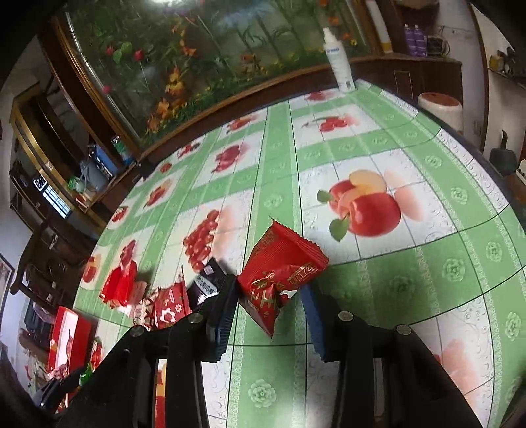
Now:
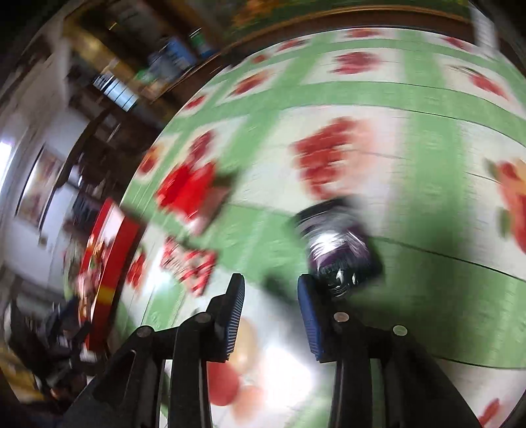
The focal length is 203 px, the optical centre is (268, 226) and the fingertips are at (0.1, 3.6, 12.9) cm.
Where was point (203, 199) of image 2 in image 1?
[132, 290]
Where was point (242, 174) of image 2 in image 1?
[155, 270]
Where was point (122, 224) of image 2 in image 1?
[78, 320]
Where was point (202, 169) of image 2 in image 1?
[129, 267]
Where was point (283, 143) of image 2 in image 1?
[178, 241]
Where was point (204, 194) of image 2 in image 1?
[132, 287]
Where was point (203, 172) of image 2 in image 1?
[130, 269]
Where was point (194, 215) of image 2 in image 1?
[127, 302]
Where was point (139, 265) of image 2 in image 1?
[97, 353]
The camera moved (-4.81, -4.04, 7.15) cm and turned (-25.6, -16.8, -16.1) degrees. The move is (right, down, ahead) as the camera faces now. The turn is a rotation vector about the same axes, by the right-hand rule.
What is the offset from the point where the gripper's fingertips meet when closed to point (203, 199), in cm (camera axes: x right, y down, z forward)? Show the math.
In image 1: (132, 290)
Lens distortion: too large to triangulate
Depth ≈ 19.4 cm
Right of the camera ≈ -6.4 cm
Down from the camera ≈ -2.8 cm
Offset = (right, down, depth) − fingertips = (-6.4, -2.8, 19.4) − (0.1, 3.6, 12.9) = (-6.5, -6.4, 6.5) cm
Would closing now pinch that exact spot? no
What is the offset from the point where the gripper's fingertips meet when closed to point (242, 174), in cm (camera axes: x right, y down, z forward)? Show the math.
In image 1: (155, 270)
Lens distortion: too large to triangulate
Depth ≈ 20.9 cm
Right of the camera = (x − centre x) × depth / focal length = (242 − 268) × 20.9 / 203 = -2.7 cm
Down from the camera = (y − centre y) × depth / focal length = (174 − 226) × 20.9 / 203 = -5.4 cm
Offset = (right, down, depth) − fingertips = (-2.7, -5.4, 20.9) − (0.1, 3.6, 12.9) = (-2.8, -9.0, 8.0) cm
Would closing now pinch that exact spot? no
